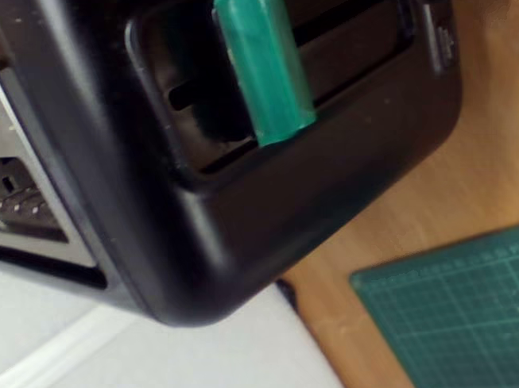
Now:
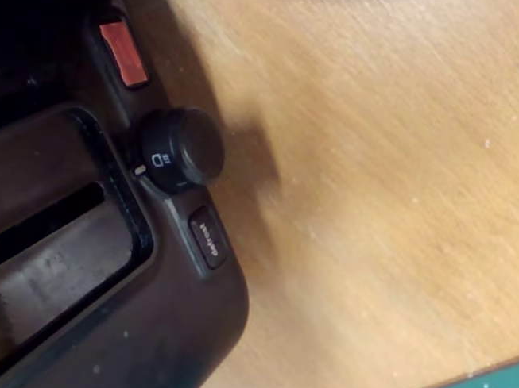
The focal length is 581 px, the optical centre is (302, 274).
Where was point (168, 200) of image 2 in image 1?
[426, 5]
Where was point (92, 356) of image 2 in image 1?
[368, 109]
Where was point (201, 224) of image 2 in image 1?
[445, 30]
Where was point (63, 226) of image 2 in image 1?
[364, 9]
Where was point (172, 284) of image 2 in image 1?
[417, 73]
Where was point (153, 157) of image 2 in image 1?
out of view
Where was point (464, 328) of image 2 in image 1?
out of view
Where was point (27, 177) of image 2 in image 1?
out of view
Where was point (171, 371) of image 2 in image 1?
[407, 140]
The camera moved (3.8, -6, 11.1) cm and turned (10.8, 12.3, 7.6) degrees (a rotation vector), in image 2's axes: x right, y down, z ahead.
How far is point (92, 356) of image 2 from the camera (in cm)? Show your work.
Match in image 1: (368, 109)
Lens distortion: small
With the camera's turn undone = (368, 109) rotated by (-10.8, -12.3, -7.6) degrees = (228, 224)
Parallax in x = 228 - 92 = 136 px
Pixels from centre = 228 - 302 = -74 px
Depth = (focal length * move right - pixels from centre * move ahead) / parallax = (581 * 3.8 - (-74) * 11.1) / 136 = (2207.8 - (-821.4)) / 136 = 3029.2 / 136 = 22.3 cm
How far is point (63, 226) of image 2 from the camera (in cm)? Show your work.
Match in image 1: (364, 9)
Lens distortion: small
With the camera's turn undone = (364, 9) rotated by (-10.8, -12.3, -7.6) degrees = (212, 134)
Parallax in x = 212 - 63 = 149 px
Pixels from centre = 212 - 302 = -90 px
Depth = (focal length * move right - pixels from centre * move ahead) / parallax = (581 * 3.8 - (-90) * 11.1) / 149 = (2207.8 - (-999)) / 149 = 3206.8 / 149 = 21.5 cm
